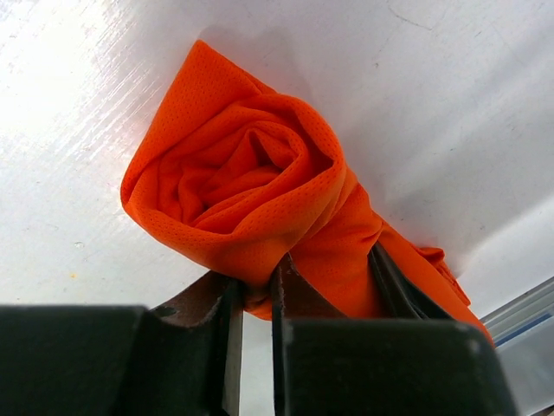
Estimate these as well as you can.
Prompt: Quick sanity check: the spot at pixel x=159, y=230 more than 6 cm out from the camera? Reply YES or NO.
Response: YES.

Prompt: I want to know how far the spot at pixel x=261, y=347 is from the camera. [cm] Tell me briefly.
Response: The camera is 25.5 cm from the spot at pixel x=261, y=347.

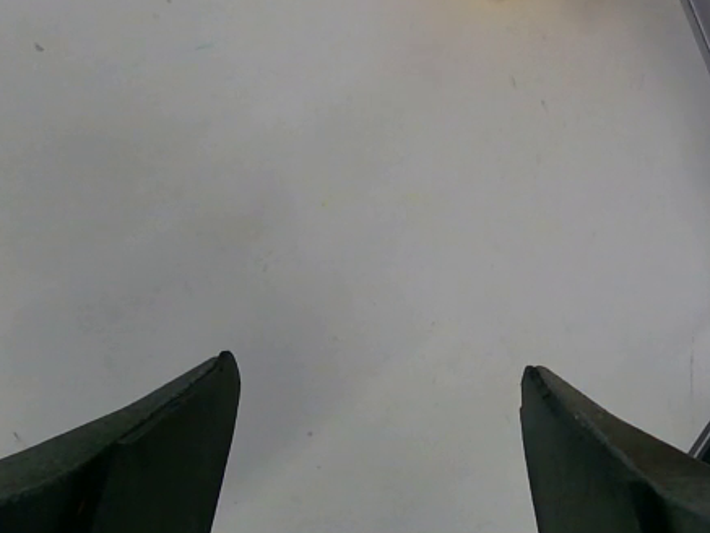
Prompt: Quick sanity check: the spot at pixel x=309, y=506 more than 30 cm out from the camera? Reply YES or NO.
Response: YES.

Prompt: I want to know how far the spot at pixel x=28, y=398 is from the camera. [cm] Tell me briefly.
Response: The camera is 33.8 cm from the spot at pixel x=28, y=398.

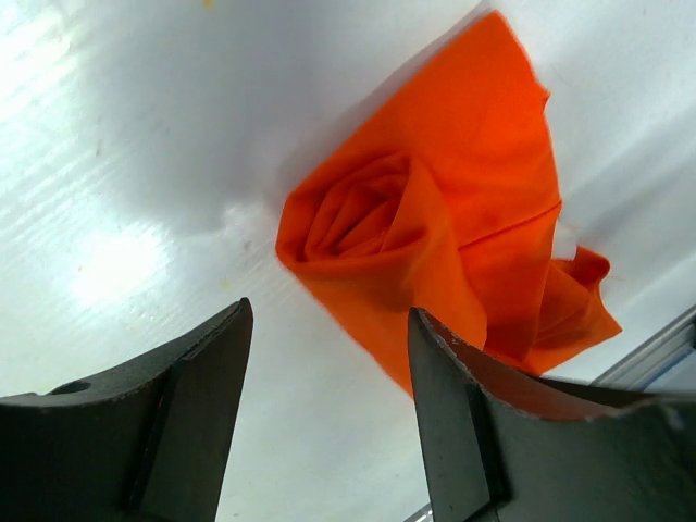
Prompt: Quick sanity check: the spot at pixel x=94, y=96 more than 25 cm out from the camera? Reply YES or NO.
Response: NO.

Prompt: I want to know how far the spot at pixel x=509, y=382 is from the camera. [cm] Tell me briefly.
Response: The camera is 8.3 cm from the spot at pixel x=509, y=382.

